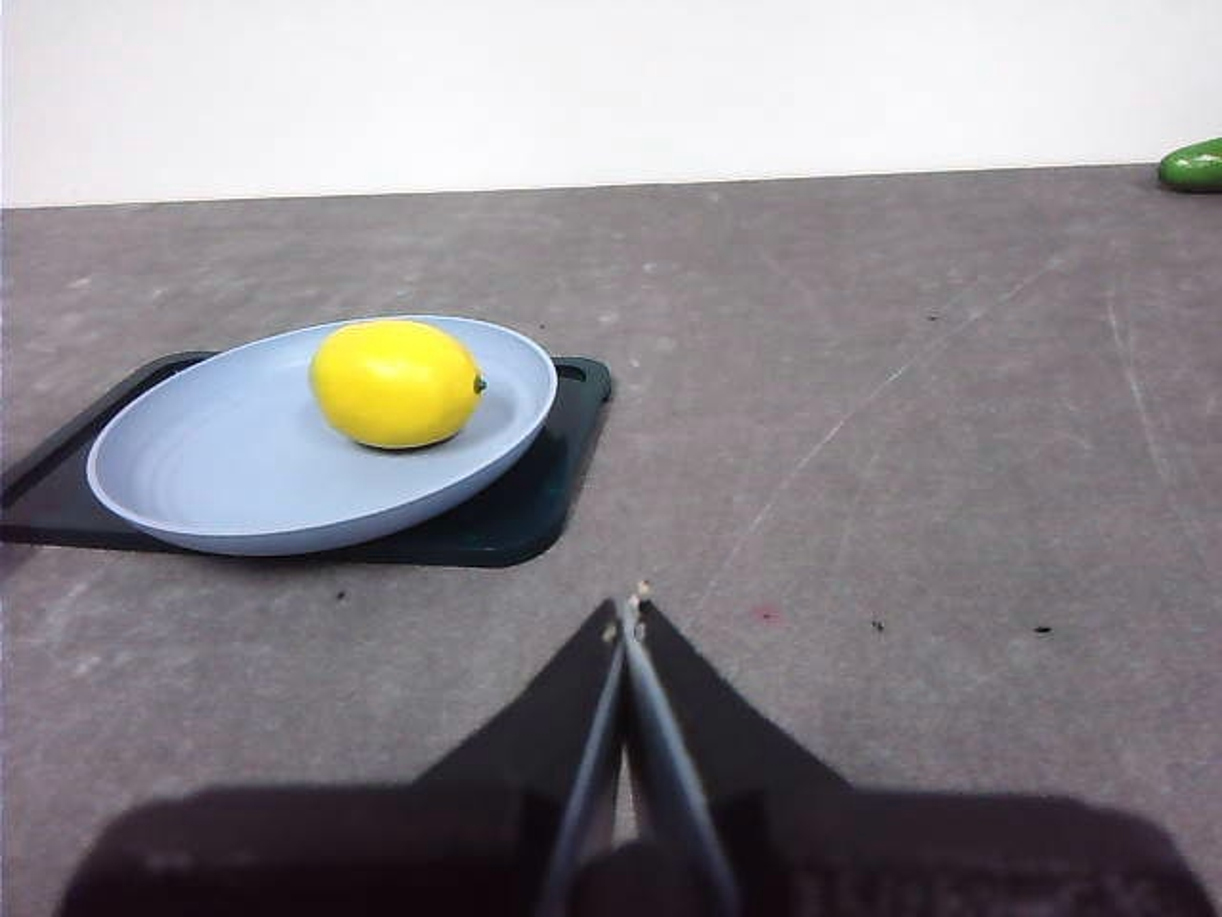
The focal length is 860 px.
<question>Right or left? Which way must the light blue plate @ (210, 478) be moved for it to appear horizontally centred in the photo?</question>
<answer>right</answer>
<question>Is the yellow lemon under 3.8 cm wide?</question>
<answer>nope</answer>
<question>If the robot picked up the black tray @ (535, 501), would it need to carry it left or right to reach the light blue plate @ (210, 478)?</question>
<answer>left</answer>
